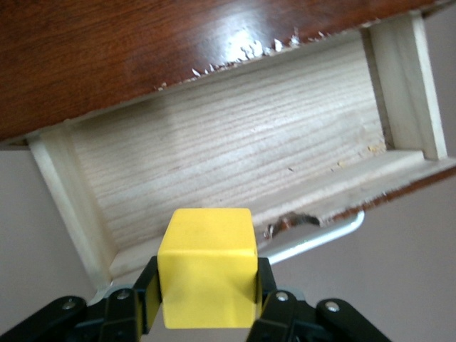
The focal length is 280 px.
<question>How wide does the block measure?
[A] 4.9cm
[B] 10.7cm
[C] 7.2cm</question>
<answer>A</answer>
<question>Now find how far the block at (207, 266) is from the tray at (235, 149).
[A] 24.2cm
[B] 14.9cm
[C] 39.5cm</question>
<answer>B</answer>
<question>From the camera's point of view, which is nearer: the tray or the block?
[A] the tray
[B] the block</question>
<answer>B</answer>
